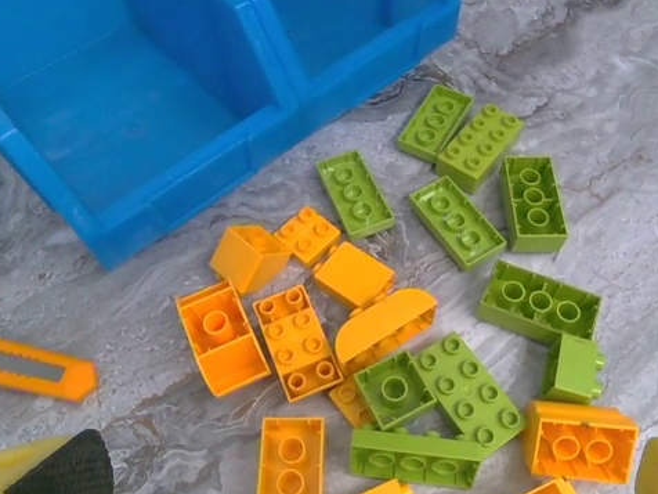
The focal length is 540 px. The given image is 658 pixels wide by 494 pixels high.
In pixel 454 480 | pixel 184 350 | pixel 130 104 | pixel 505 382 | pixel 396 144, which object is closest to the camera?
pixel 454 480

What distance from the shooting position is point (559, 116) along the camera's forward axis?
0.403 m

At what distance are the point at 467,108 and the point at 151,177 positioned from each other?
23.3 centimetres

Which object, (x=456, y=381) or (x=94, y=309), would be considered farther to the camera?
(x=94, y=309)

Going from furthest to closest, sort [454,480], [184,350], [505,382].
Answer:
1. [184,350]
2. [505,382]
3. [454,480]

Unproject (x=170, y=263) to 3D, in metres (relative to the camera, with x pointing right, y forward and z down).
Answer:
(-0.102, 0.358, 0.011)

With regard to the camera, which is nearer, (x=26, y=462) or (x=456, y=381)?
(x=26, y=462)

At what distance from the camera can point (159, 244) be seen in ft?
1.201

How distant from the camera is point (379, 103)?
0.422m

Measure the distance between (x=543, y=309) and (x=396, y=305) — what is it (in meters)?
0.085

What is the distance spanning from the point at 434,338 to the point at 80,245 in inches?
9.45

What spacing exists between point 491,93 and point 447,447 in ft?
0.920

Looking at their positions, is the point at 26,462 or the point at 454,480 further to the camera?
the point at 454,480

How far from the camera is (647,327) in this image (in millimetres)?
312

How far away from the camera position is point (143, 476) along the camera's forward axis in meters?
0.290

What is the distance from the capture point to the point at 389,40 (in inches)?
14.82

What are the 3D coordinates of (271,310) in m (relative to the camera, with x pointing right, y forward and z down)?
(-0.033, 0.319, 0.037)

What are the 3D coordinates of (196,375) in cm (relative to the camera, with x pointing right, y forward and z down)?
(-7.6, 31.7, 7.5)

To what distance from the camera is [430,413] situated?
0.295 m

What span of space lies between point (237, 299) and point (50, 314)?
13.4 cm

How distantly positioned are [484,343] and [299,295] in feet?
0.371

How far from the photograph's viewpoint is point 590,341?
286 millimetres

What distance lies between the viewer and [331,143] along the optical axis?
1.323 feet
